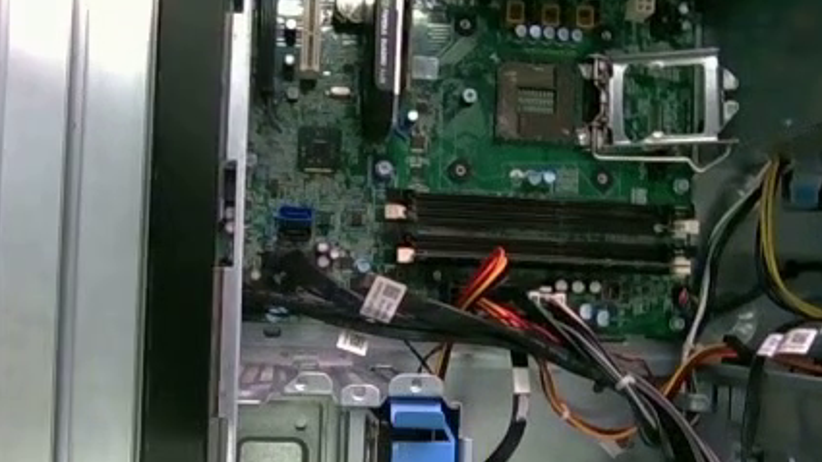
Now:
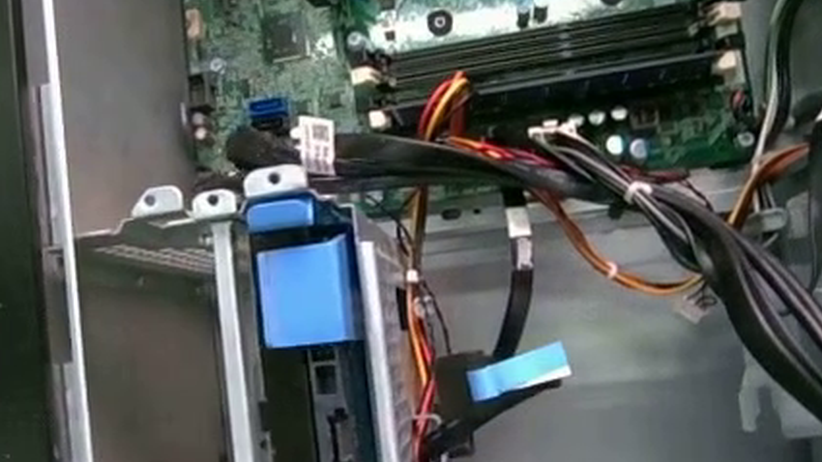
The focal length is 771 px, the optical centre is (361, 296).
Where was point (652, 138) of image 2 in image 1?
[612, 308]
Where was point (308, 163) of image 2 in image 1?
[369, 310]
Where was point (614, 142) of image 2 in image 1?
[586, 308]
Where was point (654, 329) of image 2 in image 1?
[576, 454]
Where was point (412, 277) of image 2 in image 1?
hidden
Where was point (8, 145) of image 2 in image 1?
[195, 325]
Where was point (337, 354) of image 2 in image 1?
out of view
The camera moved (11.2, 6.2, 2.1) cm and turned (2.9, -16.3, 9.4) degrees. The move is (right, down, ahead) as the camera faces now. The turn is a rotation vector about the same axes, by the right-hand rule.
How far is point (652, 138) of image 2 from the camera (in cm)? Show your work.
In image 1: (612, 308)
Lens distortion: small
Without the rotation = (612, 308) rotated by (-2.9, 16.3, -9.4) degrees = (889, 285)
Shift in x = 889 − 652 = 237 px
Pixels from centre = 889 − 361 = 528 px
Depth = (focal length × move right − pixels from centre × move ahead) ÷ shift = (771 × 11.2 − 528 × 2.1) ÷ 237 = (8635.2 − 1108.8) ÷ 237 = 7526.4 ÷ 237 = 31.8 cm
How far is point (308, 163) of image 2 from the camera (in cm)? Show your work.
In image 1: (369, 310)
Lens distortion: small
Without the rotation = (369, 310) rotated by (-2.9, 16.3, -9.4) degrees = (600, 331)
Shift in x = 600 − 308 = 292 px
Pixels from centre = 600 − 361 = 239 px
Depth = (focal length × move right − pixels from centre × move ahead) ÷ shift = (771 × 11.2 − 239 × 2.1) ÷ 292 = (8635.2 − 501.9) ÷ 292 = 8133.3 ÷ 292 = 27.9 cm
